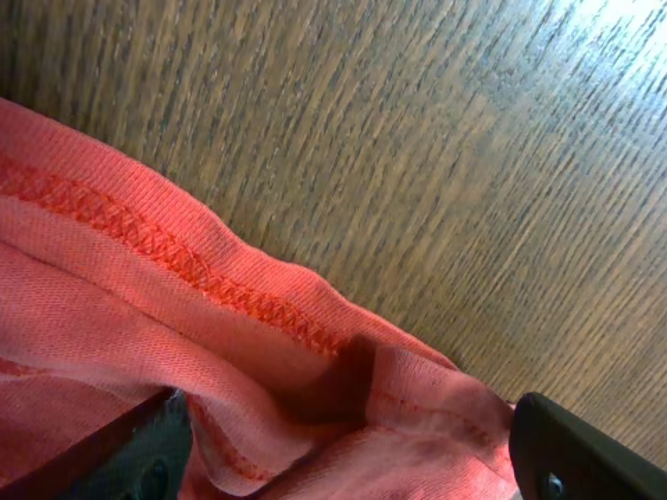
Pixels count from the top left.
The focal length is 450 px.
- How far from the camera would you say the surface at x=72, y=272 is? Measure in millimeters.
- That's 82 mm.
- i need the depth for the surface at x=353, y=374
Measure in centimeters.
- Around 9.8 cm.
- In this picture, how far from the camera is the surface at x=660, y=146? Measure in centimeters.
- Depth: 8.3 cm.
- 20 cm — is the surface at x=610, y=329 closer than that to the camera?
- yes
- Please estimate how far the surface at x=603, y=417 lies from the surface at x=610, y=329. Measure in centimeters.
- Estimated: 3.2 cm.
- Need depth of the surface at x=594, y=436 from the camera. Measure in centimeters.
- Estimated at 7.0 cm.
